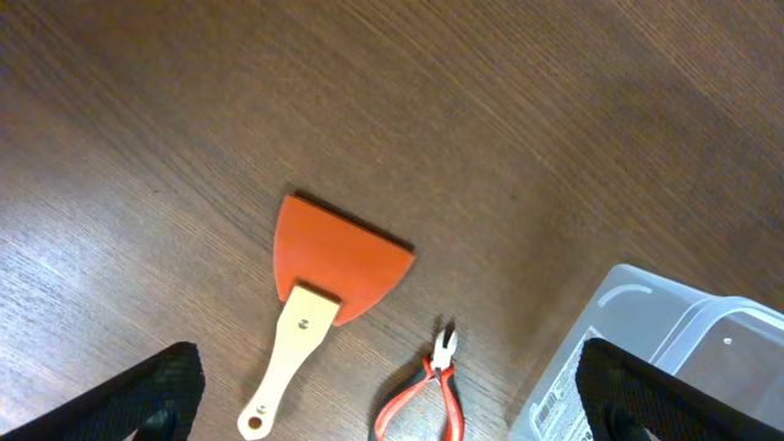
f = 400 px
Turned a quarter turn counterclockwise, would the red-handled pliers @ (436, 369) sit above the wooden handle @ (309, 312) in the picture?
[A] no [B] yes
Answer: [B]
If I exchange the positions of the red-handled pliers @ (436, 369) and the wooden handle @ (309, 312), which way does the wooden handle @ (309, 312) travel in this photo, right or left?
[A] left [B] right
Answer: [B]
